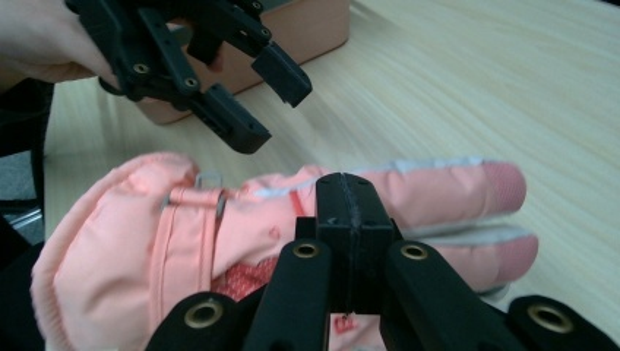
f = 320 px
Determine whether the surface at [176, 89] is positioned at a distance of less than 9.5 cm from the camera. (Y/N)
N
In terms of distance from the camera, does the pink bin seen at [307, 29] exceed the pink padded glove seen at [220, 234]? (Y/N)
Y
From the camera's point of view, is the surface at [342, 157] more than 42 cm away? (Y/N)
N
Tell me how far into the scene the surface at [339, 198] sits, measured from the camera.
9 cm
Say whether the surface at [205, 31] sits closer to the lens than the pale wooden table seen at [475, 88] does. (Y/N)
Y
